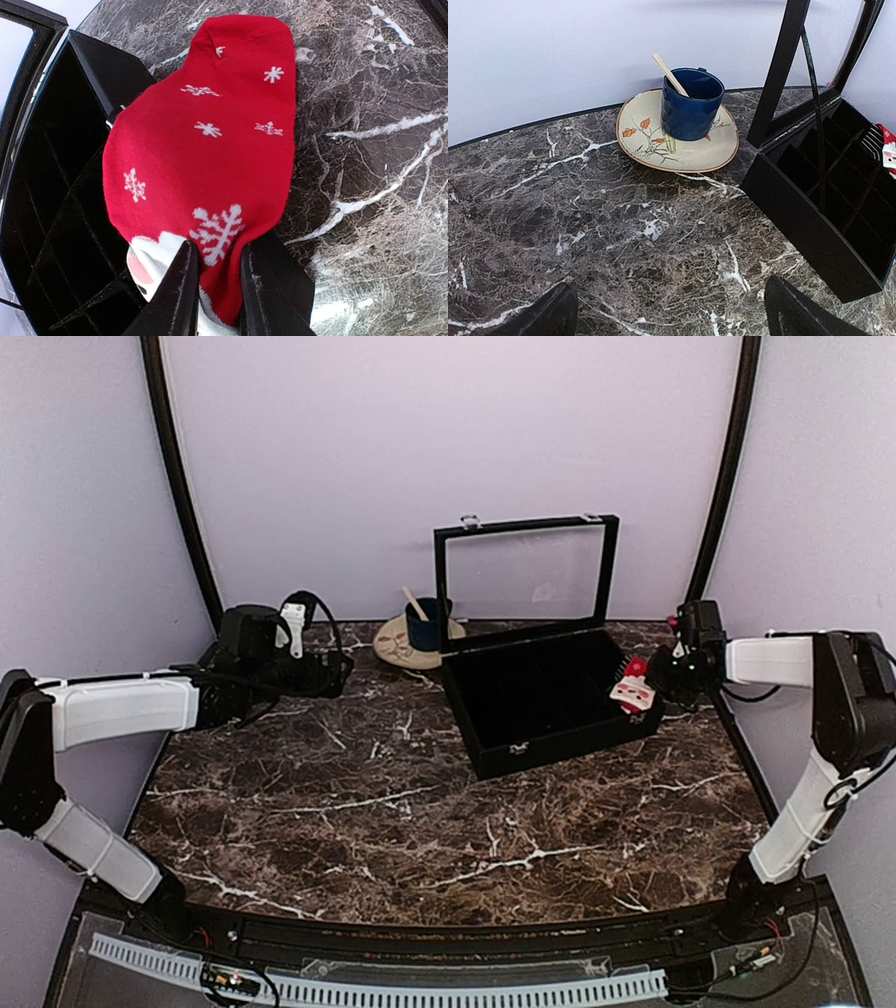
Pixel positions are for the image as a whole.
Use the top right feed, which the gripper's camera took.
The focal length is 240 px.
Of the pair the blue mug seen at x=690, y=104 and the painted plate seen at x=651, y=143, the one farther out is the painted plate.
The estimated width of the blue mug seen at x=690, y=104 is 8.3 cm.
